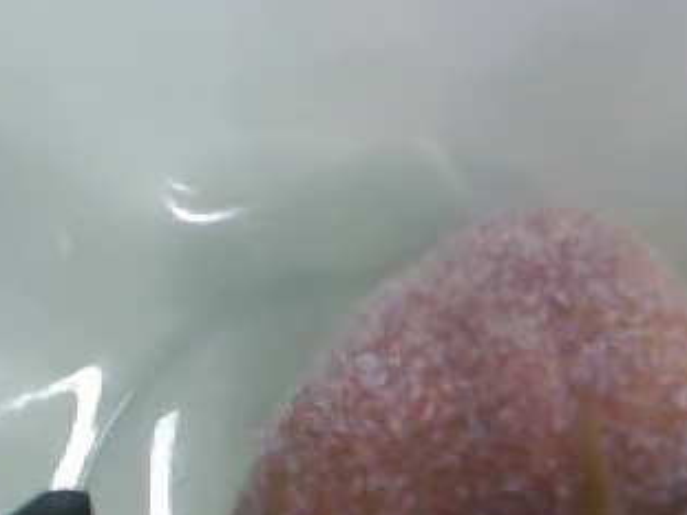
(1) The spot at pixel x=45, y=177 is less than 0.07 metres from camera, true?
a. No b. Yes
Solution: a
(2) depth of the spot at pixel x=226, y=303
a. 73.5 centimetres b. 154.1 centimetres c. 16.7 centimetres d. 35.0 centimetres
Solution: c
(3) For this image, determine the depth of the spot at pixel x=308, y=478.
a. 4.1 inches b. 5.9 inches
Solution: a
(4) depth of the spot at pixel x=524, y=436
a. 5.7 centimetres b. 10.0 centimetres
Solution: b
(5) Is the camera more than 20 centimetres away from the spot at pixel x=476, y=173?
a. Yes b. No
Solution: b
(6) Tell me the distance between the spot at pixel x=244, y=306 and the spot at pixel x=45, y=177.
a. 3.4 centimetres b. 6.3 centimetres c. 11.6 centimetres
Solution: a
